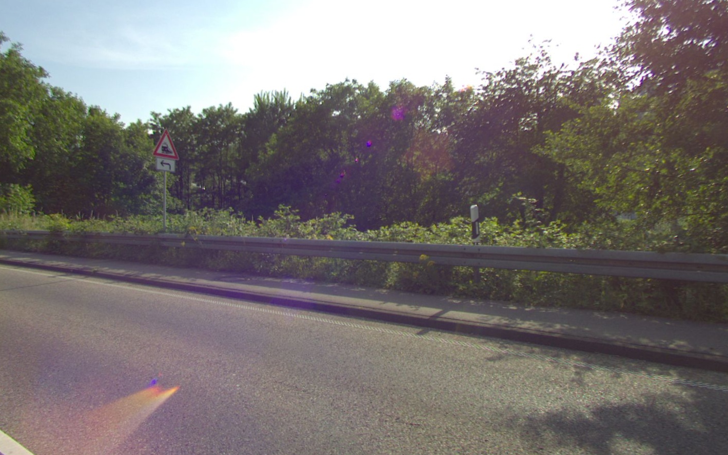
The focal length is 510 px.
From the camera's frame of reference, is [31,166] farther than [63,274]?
Yes

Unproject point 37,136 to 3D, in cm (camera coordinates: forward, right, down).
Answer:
(3736, -2557, -693)

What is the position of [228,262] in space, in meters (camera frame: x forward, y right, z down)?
(10.77, -2.92, 0.74)

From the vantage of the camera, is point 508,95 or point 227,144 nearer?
point 508,95

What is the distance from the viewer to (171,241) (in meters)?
11.9

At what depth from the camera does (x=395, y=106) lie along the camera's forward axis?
3429cm

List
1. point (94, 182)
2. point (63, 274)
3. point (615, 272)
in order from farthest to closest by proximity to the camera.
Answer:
point (94, 182) > point (63, 274) > point (615, 272)

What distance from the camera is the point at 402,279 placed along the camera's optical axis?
328 inches

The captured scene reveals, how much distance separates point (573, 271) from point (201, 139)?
65.7m

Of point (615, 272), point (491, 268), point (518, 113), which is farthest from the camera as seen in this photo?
point (518, 113)

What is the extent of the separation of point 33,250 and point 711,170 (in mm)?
18008

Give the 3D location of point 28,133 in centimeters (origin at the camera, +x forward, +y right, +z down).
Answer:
(3521, -2487, -674)

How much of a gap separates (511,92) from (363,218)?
11.5m

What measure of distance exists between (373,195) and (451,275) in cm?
2961

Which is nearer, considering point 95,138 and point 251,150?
point 95,138

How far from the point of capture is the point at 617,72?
9308 mm

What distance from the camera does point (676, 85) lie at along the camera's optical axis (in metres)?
7.70

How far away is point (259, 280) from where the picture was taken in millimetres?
9724

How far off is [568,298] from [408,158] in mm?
31176

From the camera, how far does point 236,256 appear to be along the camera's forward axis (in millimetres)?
11093

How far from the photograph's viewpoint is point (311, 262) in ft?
33.3

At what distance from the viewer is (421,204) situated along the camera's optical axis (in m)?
33.6

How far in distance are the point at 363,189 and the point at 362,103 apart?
594 cm
